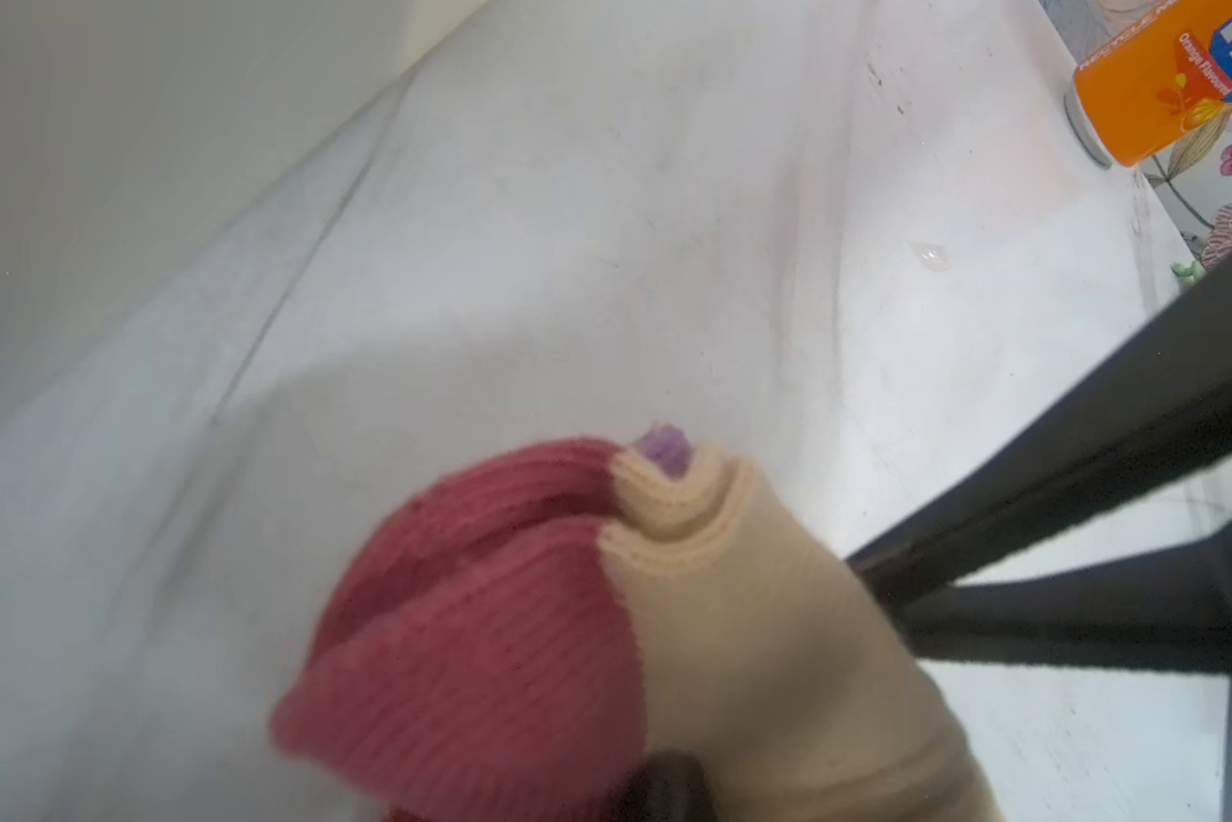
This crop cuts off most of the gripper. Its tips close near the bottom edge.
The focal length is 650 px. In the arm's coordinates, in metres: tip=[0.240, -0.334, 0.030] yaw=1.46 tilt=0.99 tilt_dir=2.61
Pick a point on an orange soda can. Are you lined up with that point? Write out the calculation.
Orange soda can: at (1213, 39)
Spot straight below the gripper: (586, 794)
Gap right in the image ≈ 0.298 m
Gap up in the image ≈ 0.306 m
Image right, in the arm's axes = (cos(yaw), sin(yaw)) = (cos(1.46), sin(1.46)) = (0.111, 0.994)
Image up, in the arm's axes = (-sin(yaw), cos(yaw)) = (-0.994, 0.111)
Move = gap right × image right + gap up × image up = 0.298 × (0.111, 0.994) + 0.306 × (-0.994, 0.111) = (-0.271, 0.330) m
New position = tip + move = (0.240, -0.334) + (-0.271, 0.330) = (-0.031, -0.004) m
Length of the move = √((-0.271)² + 0.330²) = 0.427 m
Lined up (within 0.02 m)? 0.427 ≥ 0.02, so no
